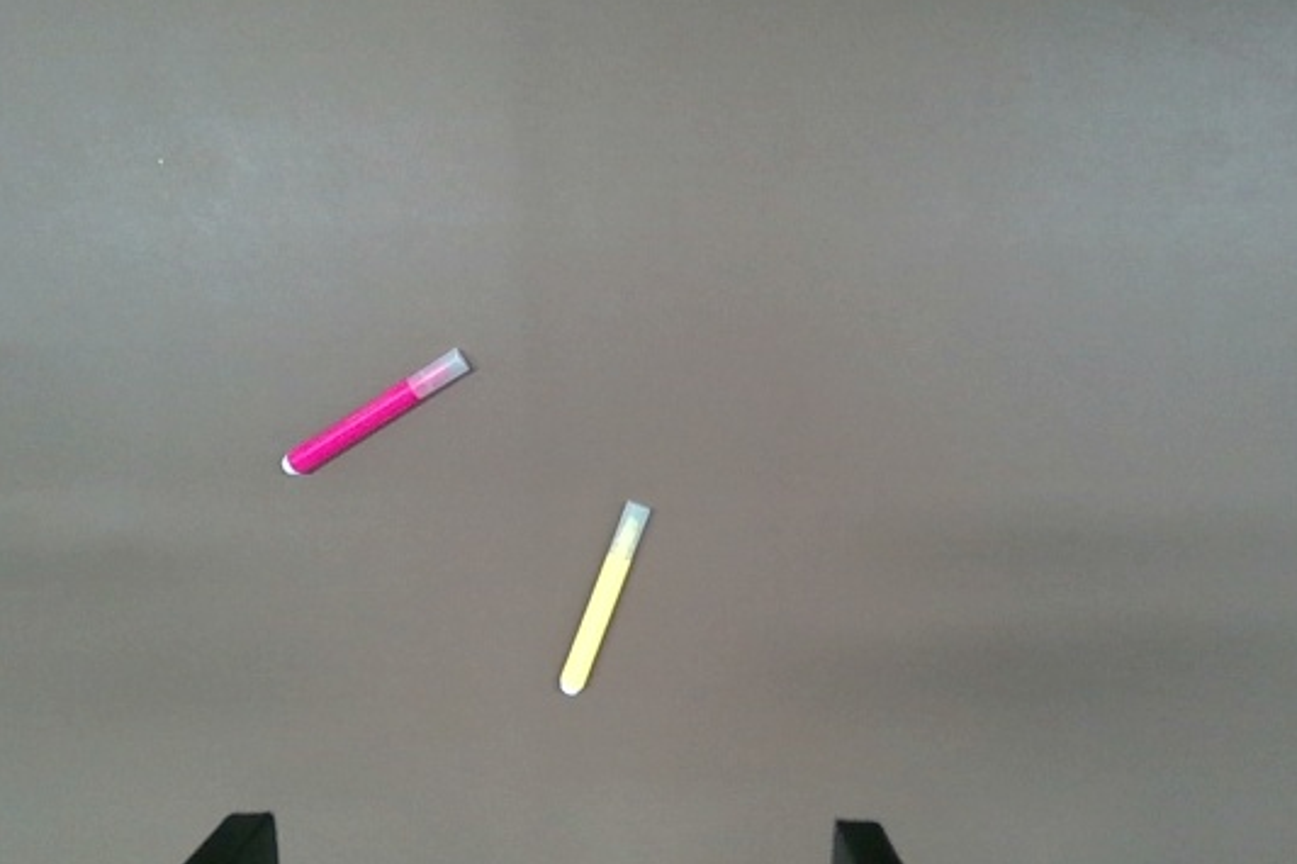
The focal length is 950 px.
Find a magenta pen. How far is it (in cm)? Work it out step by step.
Position in the image: (375, 412)
Edge pixels: (285, 471), (464, 358)
Span in the image = √((464 − 285)² + (471 − 358)²) = 212 px
Real span ≈ 13.5 cm
Distance from the camera = focal length × real span / span in the image = 950 × 13.5 / 212 = 60.5 cm
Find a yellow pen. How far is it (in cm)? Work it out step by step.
Position in the image: (604, 599)
Edge pixels: (567, 695), (640, 504)
Span in the image = √((640 − 567)² + (695 − 504)²) = 204 px
Real span ≈ 13.5 cm
Distance from the camera = focal length × real span / span in the image = 950 × 13.5 / 204 = 62.9 cm
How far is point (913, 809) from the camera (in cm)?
62.7
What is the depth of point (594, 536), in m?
0.60
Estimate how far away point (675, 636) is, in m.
0.61
